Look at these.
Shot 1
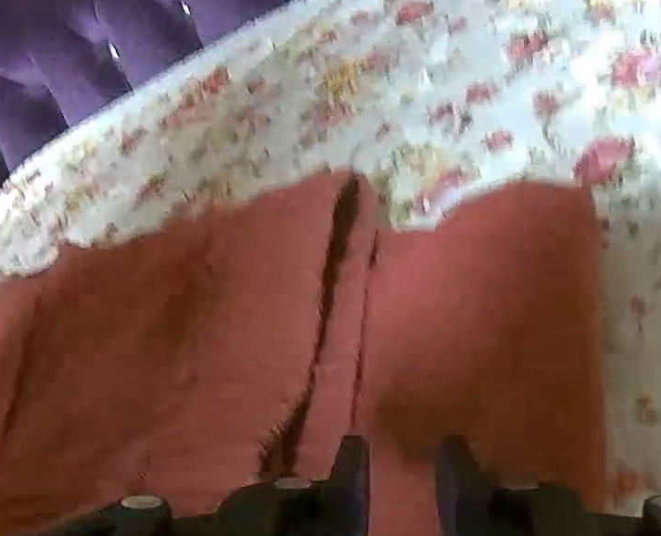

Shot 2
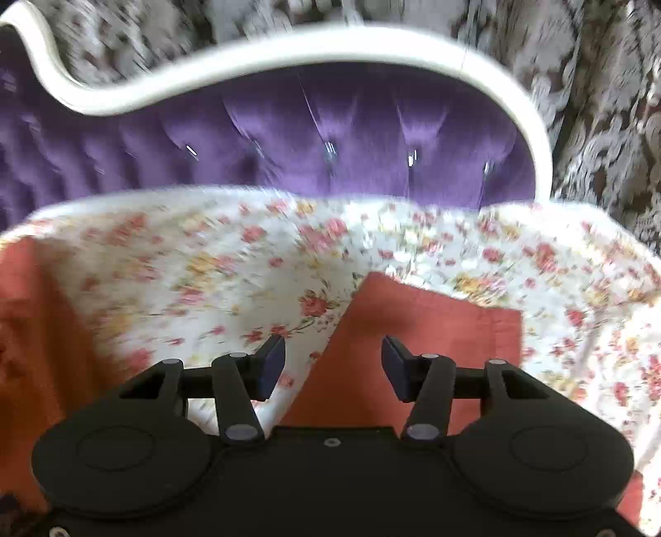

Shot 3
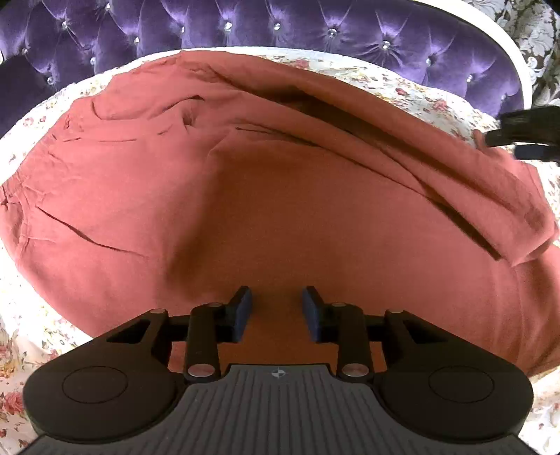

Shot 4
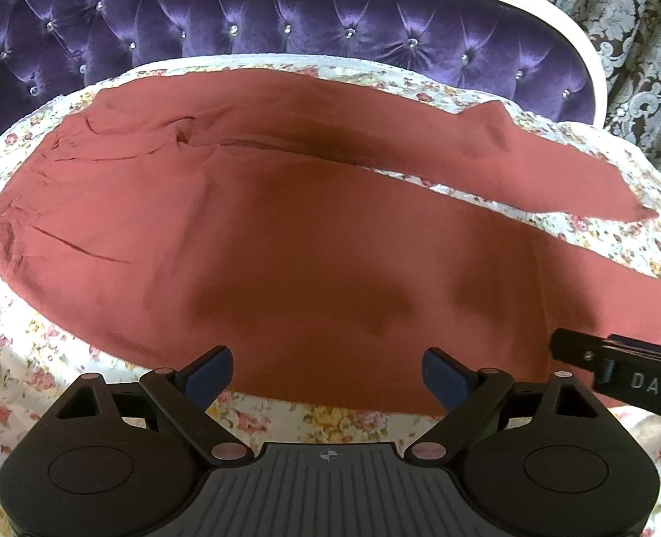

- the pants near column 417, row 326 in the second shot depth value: 9.3 in
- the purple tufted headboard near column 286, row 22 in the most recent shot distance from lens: 16.9 in
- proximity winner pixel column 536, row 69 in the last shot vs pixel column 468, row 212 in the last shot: pixel column 468, row 212 in the last shot
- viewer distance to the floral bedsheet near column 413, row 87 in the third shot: 13.2 in
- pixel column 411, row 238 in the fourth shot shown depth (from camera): 9.8 in
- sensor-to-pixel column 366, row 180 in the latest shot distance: 10.9 in
